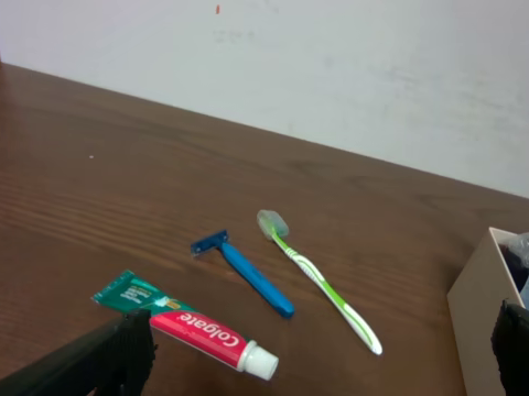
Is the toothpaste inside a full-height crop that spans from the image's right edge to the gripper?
no
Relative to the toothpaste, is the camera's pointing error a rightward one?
yes
